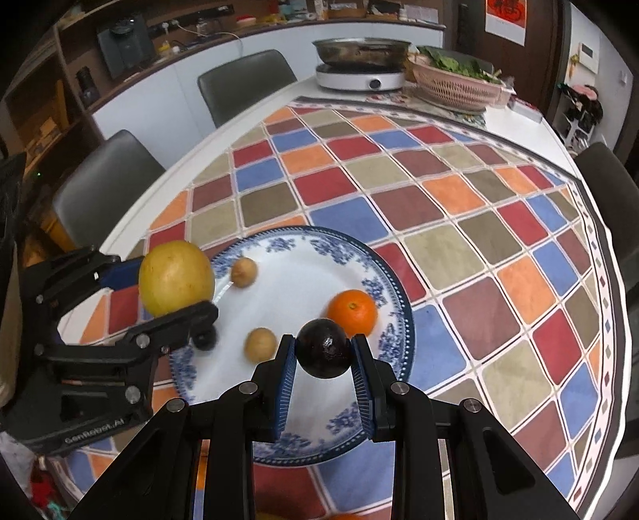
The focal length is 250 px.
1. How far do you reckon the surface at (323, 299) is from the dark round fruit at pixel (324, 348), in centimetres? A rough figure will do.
11
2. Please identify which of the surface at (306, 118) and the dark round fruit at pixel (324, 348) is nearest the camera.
dark round fruit at pixel (324, 348)
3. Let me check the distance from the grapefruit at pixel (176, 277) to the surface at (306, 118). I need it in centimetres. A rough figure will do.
46
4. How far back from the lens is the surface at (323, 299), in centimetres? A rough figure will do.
22
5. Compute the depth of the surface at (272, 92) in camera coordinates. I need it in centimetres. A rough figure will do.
68
